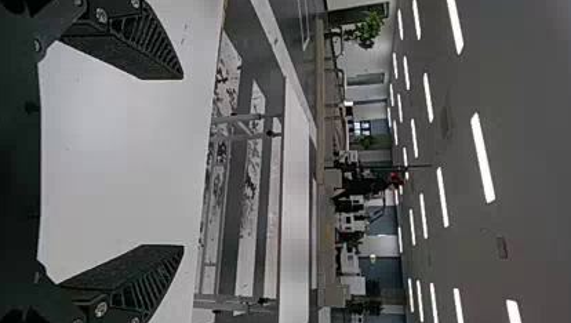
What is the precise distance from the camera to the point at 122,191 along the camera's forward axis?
1.435 ft

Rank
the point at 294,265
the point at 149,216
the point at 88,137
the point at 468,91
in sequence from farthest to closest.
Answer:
1. the point at 468,91
2. the point at 294,265
3. the point at 149,216
4. the point at 88,137

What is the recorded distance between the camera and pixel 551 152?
2.607m

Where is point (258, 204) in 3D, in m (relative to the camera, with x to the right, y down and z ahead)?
(-0.280, 0.454, 3.144)

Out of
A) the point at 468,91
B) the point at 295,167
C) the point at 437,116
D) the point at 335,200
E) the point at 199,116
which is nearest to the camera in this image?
the point at 199,116

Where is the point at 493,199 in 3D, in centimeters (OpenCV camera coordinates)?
(269.8, 49.4, 381.1)

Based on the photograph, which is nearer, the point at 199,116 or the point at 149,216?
the point at 149,216

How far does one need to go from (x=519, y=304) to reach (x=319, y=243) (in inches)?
153.23

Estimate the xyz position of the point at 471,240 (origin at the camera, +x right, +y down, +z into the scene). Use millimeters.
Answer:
(3021, 1293, 4788)

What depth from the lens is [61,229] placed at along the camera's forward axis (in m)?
0.349

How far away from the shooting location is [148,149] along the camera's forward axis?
0.497m

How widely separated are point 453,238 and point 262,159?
14.941ft

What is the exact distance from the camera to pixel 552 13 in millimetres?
2509

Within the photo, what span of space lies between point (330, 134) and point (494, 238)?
501.8 centimetres

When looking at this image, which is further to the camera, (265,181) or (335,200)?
(335,200)

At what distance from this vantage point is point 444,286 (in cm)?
657.4

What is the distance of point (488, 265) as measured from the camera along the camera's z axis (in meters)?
4.074

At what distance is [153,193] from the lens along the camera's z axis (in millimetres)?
503

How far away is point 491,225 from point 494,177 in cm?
69.0

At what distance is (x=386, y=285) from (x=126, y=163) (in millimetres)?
14222

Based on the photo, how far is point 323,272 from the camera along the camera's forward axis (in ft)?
21.697

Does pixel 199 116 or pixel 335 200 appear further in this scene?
pixel 335 200

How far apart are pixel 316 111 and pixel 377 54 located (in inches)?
231.73
